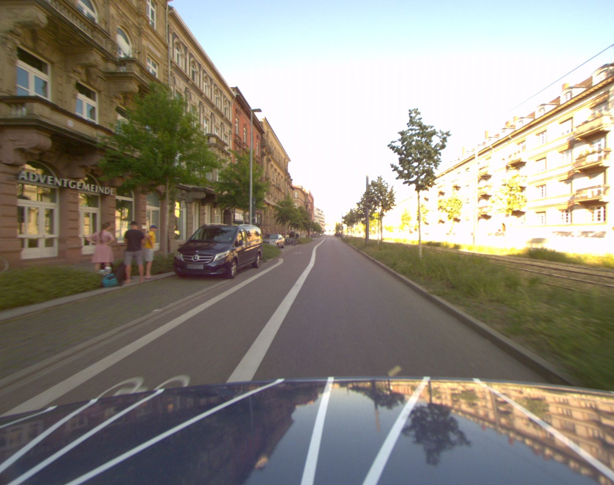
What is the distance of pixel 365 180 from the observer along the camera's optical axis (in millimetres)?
25755

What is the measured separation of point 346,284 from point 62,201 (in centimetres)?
1223

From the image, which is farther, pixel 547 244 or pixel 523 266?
pixel 547 244

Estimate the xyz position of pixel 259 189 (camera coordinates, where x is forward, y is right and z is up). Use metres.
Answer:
(20.64, -3.31, 3.82)

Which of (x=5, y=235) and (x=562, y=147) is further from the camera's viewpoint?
(x=562, y=147)

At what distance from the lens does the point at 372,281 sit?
9261 mm

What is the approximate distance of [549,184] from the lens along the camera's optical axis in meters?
29.8

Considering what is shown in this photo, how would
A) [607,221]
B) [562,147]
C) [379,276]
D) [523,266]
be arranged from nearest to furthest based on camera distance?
[379,276] < [523,266] < [607,221] < [562,147]

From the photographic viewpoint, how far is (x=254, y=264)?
12.8 m

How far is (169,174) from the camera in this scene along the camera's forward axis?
36.7ft

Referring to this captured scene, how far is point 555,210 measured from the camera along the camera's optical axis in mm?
29085

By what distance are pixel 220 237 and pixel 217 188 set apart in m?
8.61

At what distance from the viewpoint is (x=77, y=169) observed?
12.6 metres

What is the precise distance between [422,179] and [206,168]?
331 inches

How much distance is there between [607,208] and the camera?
23.1 m

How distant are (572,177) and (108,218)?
39643 millimetres

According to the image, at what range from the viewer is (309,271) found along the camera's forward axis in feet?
40.5

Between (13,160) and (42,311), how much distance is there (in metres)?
7.38

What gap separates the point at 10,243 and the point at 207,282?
699 centimetres

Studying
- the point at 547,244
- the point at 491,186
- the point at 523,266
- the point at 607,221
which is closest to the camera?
the point at 523,266

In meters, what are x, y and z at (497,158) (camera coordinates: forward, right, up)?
(39.84, 28.82, 12.65)

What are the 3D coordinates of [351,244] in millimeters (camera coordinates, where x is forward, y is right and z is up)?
(32159, 5250, -196)

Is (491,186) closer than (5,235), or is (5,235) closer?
(5,235)
